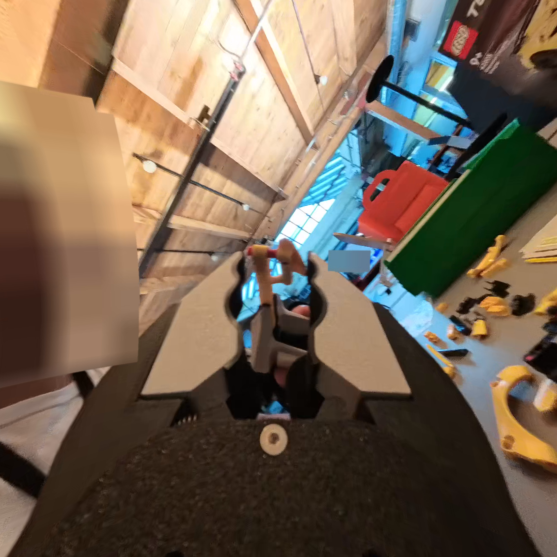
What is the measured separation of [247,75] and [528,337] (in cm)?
392.4

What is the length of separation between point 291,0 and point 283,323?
4248 mm

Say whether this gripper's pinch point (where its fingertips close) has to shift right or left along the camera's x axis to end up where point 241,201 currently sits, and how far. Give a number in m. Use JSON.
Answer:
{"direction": "left", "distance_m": 0.734}

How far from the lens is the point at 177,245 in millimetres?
4048

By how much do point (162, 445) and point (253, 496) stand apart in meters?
0.021

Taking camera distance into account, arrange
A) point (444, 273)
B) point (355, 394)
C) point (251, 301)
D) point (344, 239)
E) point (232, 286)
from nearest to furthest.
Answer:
point (355, 394) < point (232, 286) < point (444, 273) < point (344, 239) < point (251, 301)

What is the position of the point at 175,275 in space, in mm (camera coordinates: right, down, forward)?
(-2014, -65, 4563)

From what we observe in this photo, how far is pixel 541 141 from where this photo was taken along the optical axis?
34.0cm

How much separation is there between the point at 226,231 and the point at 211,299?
15.402ft

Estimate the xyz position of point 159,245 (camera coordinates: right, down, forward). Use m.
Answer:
(-1.882, -0.520, 3.693)

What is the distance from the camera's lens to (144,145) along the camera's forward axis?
2.588m

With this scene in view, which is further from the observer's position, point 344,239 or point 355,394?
point 344,239

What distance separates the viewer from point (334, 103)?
4.713 metres

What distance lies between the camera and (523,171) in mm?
351

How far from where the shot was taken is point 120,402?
6.0 centimetres

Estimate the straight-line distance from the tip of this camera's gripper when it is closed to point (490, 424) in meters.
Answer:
0.189

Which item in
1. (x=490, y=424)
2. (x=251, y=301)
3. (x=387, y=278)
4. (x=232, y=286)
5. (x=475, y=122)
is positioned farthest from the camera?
(x=251, y=301)

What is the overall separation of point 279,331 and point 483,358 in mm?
189

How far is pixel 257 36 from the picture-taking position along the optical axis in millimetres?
2670

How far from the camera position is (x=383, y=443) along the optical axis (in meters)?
0.049

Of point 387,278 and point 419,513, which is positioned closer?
point 419,513

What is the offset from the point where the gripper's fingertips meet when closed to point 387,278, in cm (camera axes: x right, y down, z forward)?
(46.3, 1.5, 84.2)

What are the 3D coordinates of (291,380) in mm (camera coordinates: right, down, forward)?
(11, 84, 193)

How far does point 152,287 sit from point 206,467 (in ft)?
14.316

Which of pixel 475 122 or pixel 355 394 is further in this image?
pixel 475 122

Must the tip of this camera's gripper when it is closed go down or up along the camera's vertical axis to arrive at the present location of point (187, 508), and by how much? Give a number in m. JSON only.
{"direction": "down", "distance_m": 0.055}

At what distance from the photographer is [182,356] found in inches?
2.83
